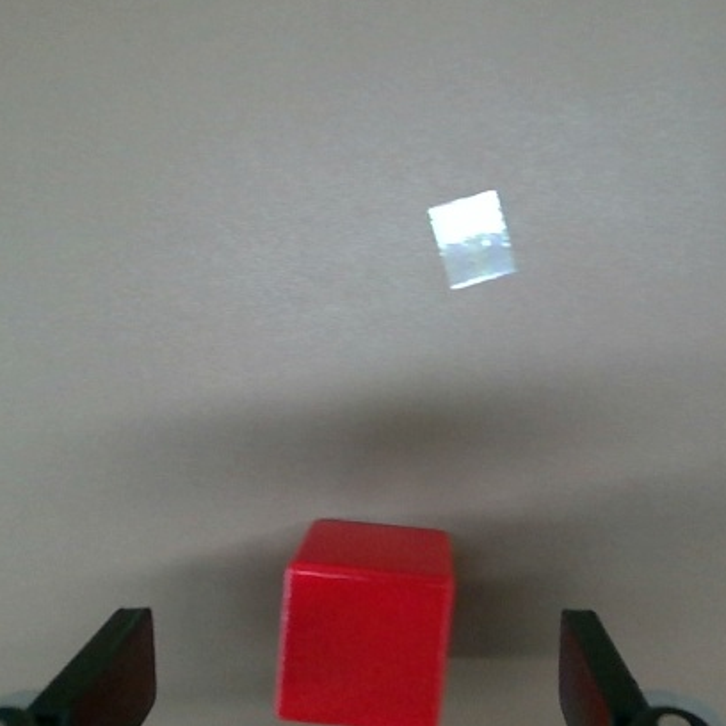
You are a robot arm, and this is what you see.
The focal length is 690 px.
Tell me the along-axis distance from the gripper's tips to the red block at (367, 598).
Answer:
It's 3.6 cm.
